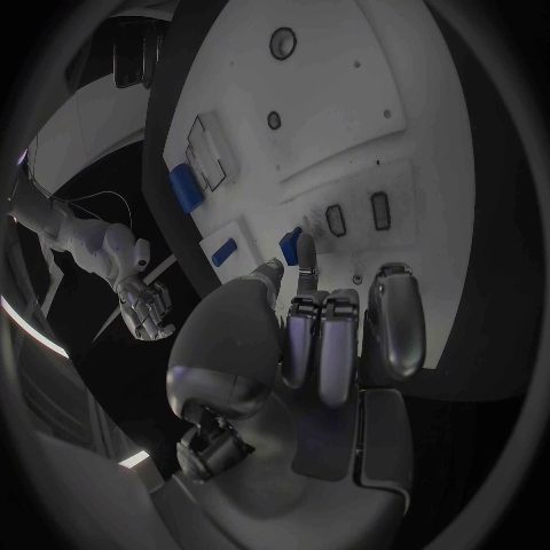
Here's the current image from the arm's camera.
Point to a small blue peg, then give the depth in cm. (292,246), 13.4 cm
